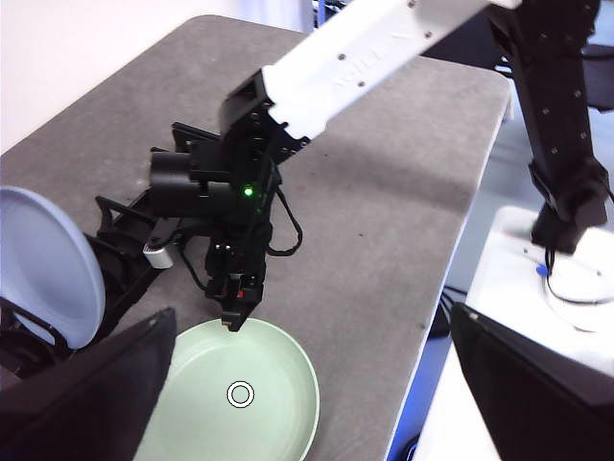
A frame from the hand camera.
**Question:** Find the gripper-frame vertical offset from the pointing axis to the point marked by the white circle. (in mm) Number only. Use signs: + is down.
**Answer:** 269

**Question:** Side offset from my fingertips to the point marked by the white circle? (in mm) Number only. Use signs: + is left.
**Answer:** 82

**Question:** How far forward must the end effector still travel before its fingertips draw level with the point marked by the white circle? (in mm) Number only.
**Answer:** 278

